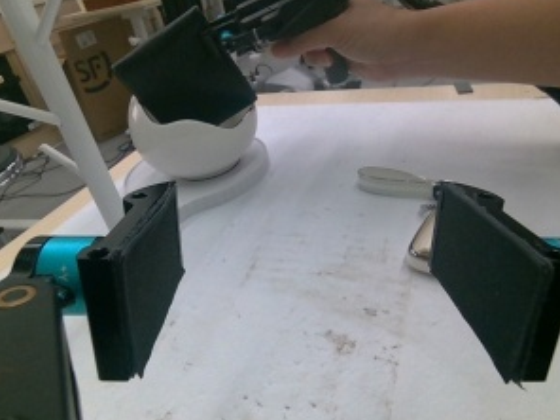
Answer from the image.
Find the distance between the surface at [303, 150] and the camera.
48.8 centimetres
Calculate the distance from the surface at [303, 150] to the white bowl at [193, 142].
15.0 centimetres
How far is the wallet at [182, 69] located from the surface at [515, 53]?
28.1 centimetres
